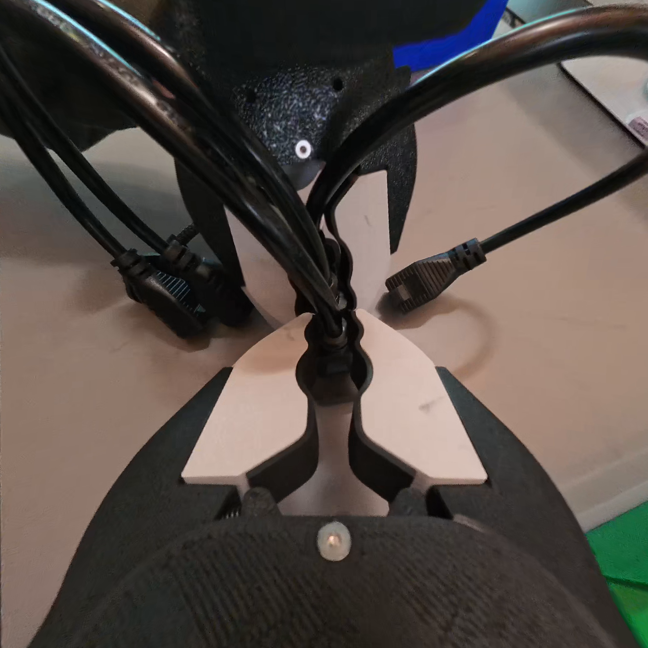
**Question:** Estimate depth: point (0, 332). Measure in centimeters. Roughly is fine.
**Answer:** ~23cm

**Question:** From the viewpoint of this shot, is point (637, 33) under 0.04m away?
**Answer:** no

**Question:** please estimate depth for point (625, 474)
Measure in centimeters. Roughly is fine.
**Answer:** ~17cm

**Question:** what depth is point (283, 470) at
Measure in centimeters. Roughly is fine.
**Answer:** ~7cm

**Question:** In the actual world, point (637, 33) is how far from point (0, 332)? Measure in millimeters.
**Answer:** ~362mm

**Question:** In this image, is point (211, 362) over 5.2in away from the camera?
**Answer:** yes

